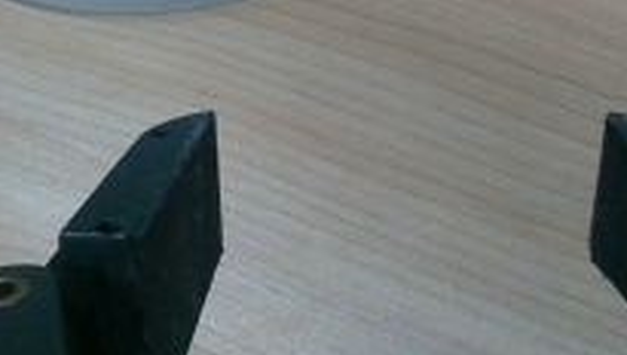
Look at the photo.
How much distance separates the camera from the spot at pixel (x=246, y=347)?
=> ~16.0 centimetres
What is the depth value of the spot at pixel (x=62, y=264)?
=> ~7.1 centimetres
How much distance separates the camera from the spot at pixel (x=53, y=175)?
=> ~18.7 centimetres
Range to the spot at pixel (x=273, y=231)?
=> ~17.5 centimetres
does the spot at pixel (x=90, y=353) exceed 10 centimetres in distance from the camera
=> no
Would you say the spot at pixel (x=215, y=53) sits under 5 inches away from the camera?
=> no
